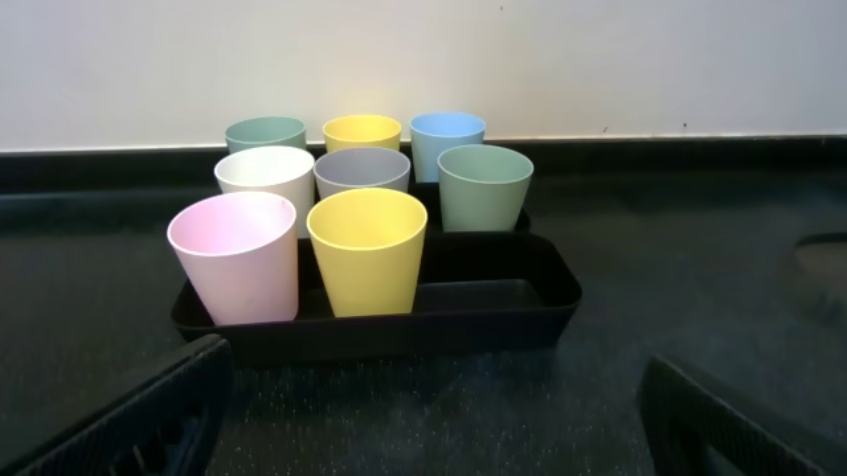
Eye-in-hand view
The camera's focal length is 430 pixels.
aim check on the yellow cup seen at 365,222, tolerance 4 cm No
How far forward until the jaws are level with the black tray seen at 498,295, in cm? 21.6 cm
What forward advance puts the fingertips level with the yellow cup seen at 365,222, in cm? 19.6 cm
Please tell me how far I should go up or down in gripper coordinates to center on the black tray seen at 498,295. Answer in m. Down 0.117 m
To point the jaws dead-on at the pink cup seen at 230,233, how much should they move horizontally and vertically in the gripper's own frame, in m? Left 0.136 m / down 0.051 m
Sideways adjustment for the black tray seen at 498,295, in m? Right 0.052 m
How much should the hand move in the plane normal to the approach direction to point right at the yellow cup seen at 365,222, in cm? Left 4.6 cm / down 4.8 cm
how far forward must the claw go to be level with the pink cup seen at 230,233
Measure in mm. 182 mm
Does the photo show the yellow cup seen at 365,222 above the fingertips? Yes
